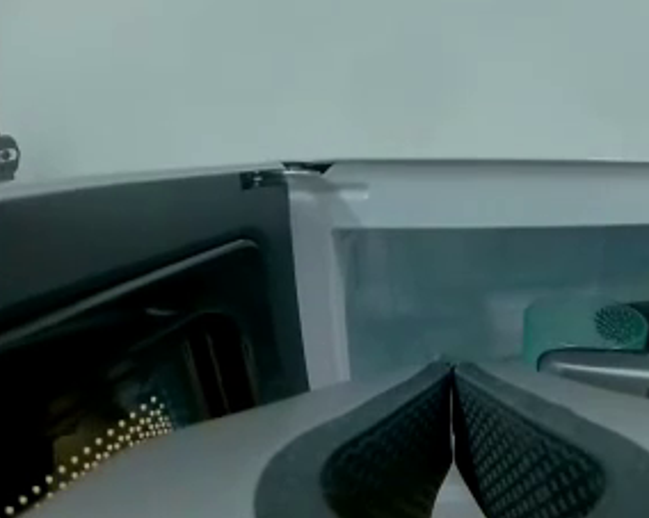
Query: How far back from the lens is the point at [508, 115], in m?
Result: It's about 0.133 meters away.
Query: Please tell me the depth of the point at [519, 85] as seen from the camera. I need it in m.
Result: Roughly 0.131 meters.
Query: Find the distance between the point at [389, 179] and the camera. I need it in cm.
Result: Roughly 14.0 centimeters.
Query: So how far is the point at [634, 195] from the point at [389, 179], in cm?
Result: Just about 11.3 centimeters.
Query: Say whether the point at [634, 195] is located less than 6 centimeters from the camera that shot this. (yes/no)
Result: no
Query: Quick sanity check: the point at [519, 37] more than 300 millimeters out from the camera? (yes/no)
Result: no
